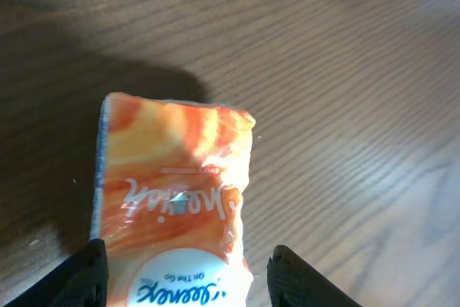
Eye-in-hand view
<question>In the wrist camera image, what side-to-side and up-down translation aligns the tool tip with the orange tissue pack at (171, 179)? [m] Roughly is fine. Number only. Count left and down as positive.</question>
<answer>(0.00, -0.02)</answer>
